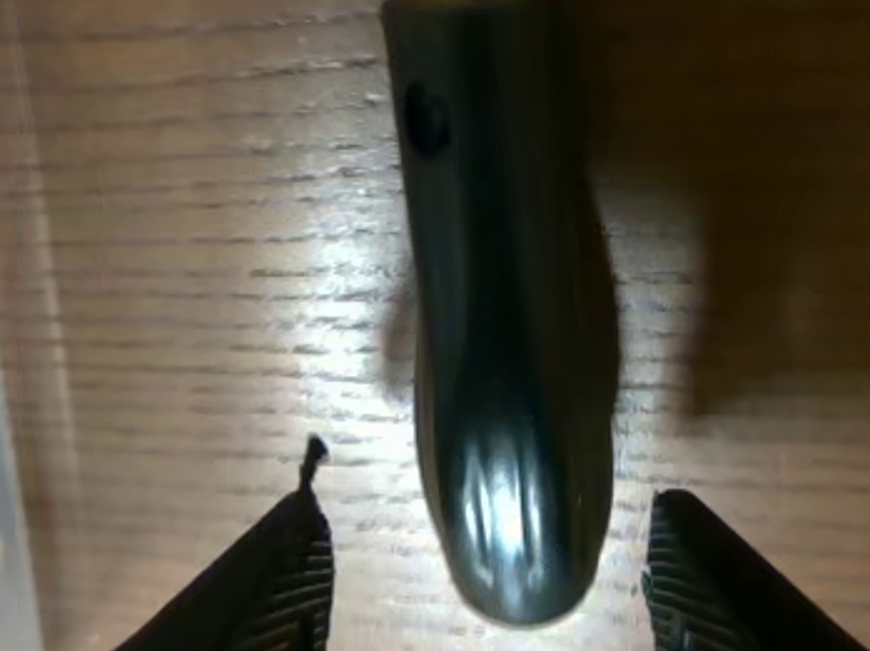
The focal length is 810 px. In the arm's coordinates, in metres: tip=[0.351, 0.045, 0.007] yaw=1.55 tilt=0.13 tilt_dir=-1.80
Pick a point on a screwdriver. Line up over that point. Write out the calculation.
Screwdriver: at (519, 342)
Going straight down, the gripper lands at: (484, 558)
Offset right in the image ~ 0.003 m
Offset up in the image ~ 0.029 m
Image right, in the arm's axes = (cos(yaw), sin(yaw)) = (cos(1.55), sin(1.55)) = (0.021, 1.000)
Image up, in the arm's axes = (-sin(yaw), cos(yaw)) = (-1.000, 0.021)
Move = offset right * image right + offset up * image up = 0.003 * (0.021, 1.000) + 0.029 * (-1.000, 0.021) = (-0.029, 0.004) m
Goal = tip + move = (0.351, 0.045) + (-0.029, 0.004) = (0.322, 0.049) m
Distance to move = sqrt((-0.029)**2 + 0.004**2) = 0.029 m
Lined up to begin with (within 0.02 m)? 0.029 >= 0.02, so no
